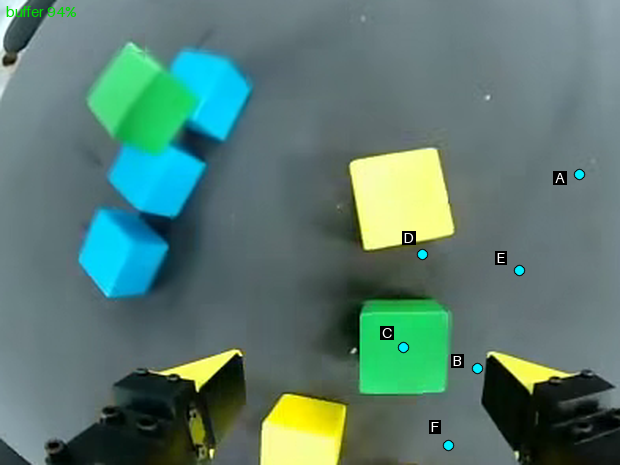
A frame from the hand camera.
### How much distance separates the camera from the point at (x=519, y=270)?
~12.1 cm

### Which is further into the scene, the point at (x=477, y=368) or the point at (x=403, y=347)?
The point at (x=477, y=368)

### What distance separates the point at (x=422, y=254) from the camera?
~13.1 cm

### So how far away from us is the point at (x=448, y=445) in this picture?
~12.2 cm

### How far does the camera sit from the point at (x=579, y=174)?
~11.6 cm

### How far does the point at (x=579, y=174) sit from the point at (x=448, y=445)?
~14.4 cm

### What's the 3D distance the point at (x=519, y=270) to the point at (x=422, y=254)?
~4.5 cm

